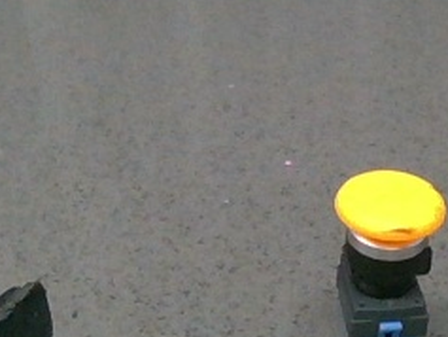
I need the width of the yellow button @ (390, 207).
roughly 3.8 centimetres

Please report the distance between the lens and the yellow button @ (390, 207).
roughly 26.1 centimetres

